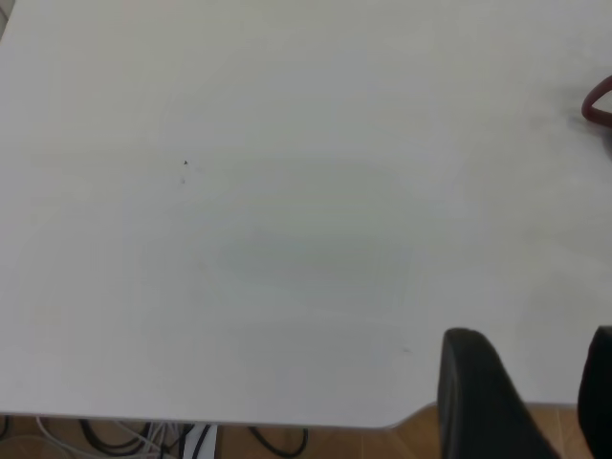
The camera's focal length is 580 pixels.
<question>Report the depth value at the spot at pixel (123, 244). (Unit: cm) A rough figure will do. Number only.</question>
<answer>52</answer>
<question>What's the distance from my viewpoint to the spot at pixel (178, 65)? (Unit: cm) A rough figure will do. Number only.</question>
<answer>61</answer>
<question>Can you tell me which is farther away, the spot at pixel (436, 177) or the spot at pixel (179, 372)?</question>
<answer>spot at pixel (436, 177)</answer>
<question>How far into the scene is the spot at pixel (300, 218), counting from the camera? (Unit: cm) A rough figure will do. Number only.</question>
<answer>53</answer>
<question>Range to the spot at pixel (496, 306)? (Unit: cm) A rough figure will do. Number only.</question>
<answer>49</answer>
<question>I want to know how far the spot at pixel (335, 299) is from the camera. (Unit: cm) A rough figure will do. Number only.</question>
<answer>50</answer>
